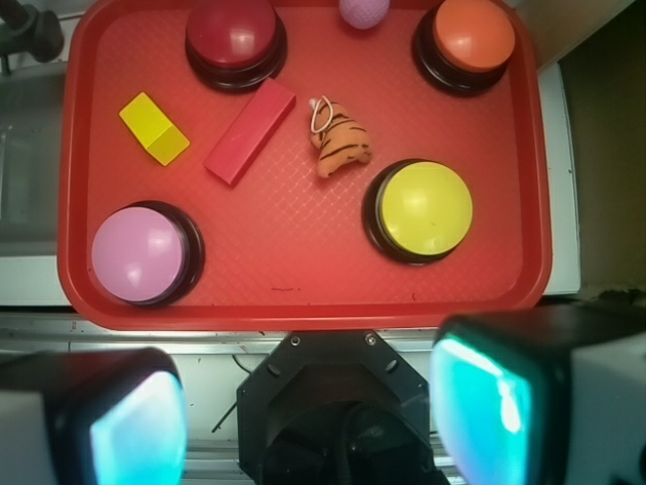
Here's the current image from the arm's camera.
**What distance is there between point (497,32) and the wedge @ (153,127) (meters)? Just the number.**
0.29

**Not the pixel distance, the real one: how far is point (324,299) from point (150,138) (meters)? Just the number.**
0.19

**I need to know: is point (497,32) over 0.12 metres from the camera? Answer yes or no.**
Yes

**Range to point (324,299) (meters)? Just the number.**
0.28

